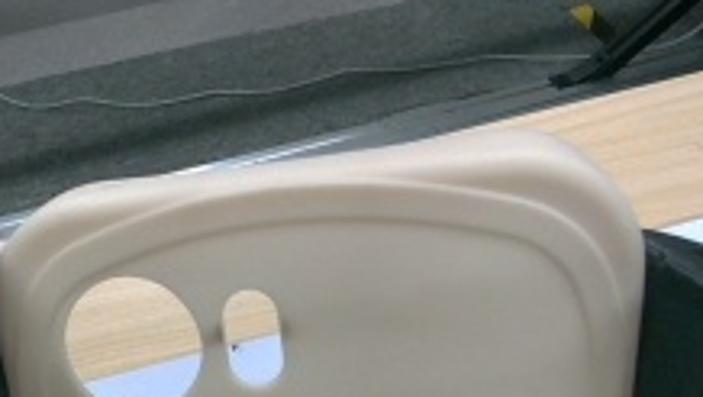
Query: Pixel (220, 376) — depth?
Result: 8.8 centimeters
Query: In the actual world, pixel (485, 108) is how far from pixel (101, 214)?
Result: 132.9 centimeters
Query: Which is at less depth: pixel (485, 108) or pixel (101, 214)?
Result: pixel (101, 214)
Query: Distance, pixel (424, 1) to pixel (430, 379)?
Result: 160.6 centimeters
